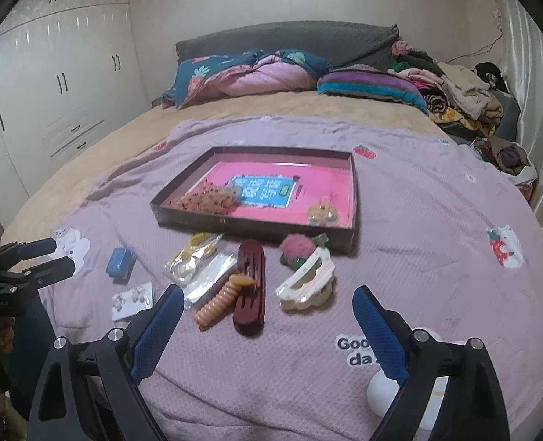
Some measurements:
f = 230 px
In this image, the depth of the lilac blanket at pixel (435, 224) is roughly 28 centimeters.
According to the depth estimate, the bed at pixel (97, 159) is 76 centimeters from the camera.
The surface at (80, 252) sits 31 centimeters from the camera.
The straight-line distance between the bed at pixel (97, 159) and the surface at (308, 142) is 91 centimeters.
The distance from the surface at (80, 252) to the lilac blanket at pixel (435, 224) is 61 centimeters.
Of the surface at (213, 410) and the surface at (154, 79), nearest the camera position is the surface at (213, 410).
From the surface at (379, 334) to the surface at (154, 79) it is 313 centimeters.
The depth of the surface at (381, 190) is 35 centimeters.
